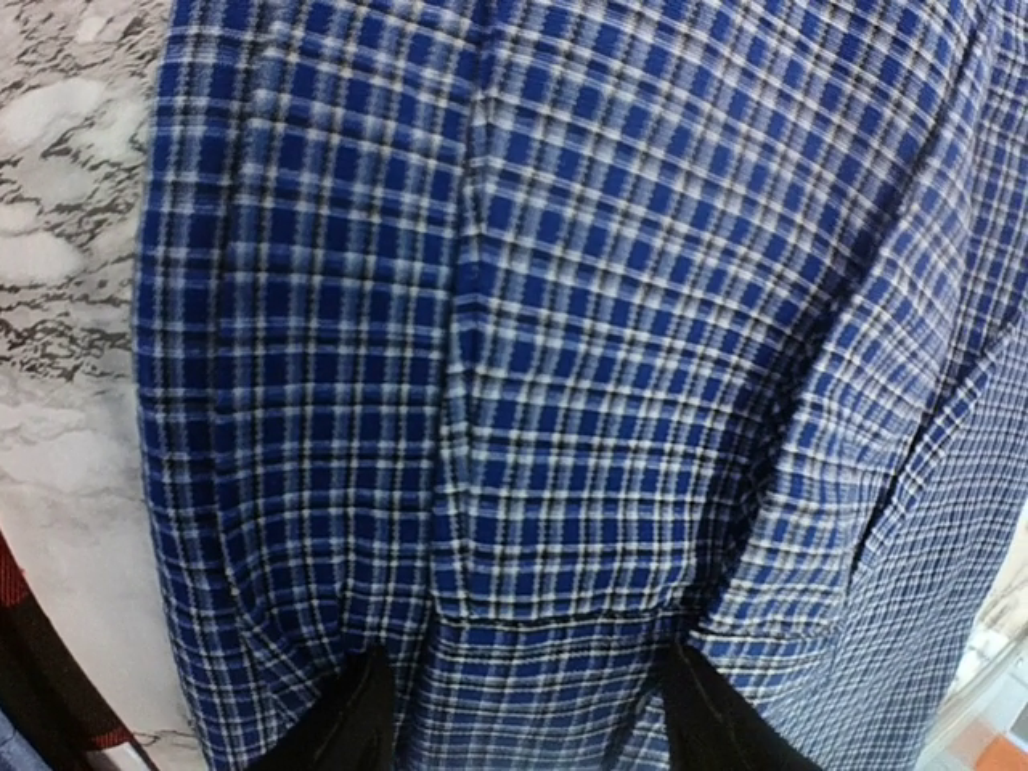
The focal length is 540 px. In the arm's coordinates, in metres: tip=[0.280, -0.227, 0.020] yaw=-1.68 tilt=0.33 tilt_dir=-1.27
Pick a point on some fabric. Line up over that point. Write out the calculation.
Fabric: pixel (583, 336)
Spot straight below the gripper: (529, 678)
Error right in the picture ≈ 0.009 m
Error up in the picture ≈ 0.063 m
Picture right, in the arm's axes = (cos(yaw), sin(yaw)) = (cos(-1.68), sin(-1.68)) = (-0.109, -0.994)
Picture up, in the arm's axes = (-sin(yaw), cos(yaw)) = (0.994, -0.109)
Move = error right × picture right + error up × picture up = 0.009 × (-0.109, -0.994) + 0.063 × (0.994, -0.109) = (0.062, -0.016) m
Goal = tip + move = (0.280, -0.227) + (0.062, -0.016) = (0.342, -0.243) m
Distance to move = √(0.062² + (-0.016)²) = 0.064 m
Lined up to begin with (within 0.02 m)? 0.064 ≥ 0.02, so no
